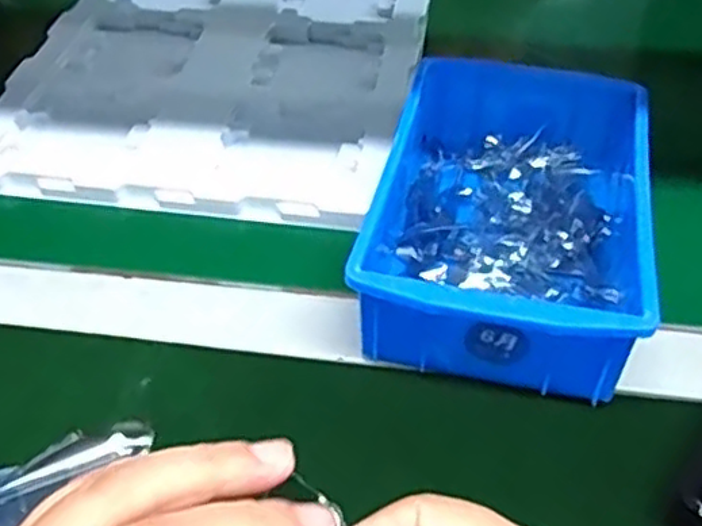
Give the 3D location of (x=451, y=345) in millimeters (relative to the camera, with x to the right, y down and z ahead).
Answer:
(46, 38, 367)

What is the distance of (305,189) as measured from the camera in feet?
1.58

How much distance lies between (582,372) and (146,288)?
23.0 centimetres

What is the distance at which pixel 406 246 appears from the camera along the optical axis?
0.44 metres

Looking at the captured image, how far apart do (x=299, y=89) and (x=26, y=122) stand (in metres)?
0.19

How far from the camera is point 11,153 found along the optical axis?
51.0cm

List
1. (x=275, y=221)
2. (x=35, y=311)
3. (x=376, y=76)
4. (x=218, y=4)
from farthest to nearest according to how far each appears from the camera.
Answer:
(x=218, y=4)
(x=376, y=76)
(x=275, y=221)
(x=35, y=311)

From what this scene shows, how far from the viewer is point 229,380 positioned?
0.40 meters

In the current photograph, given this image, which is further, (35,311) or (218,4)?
(218,4)

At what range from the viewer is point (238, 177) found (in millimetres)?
488

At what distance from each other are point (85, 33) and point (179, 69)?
93 mm

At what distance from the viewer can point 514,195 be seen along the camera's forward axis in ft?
1.52

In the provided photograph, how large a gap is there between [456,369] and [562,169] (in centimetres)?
16.8

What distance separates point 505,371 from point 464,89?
0.636ft

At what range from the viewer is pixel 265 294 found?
1.437ft

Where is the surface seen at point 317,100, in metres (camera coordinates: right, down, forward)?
(-0.023, -0.113, 0.549)

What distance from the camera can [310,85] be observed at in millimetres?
563

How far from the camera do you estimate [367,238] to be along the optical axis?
0.37 m

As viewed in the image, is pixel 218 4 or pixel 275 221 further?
pixel 218 4

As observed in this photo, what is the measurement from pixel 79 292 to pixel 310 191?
0.474 ft

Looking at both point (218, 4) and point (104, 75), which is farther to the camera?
point (218, 4)

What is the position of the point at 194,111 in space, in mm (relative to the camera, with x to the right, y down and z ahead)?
(-106, -103, 537)

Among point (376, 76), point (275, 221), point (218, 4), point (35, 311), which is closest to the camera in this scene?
point (35, 311)
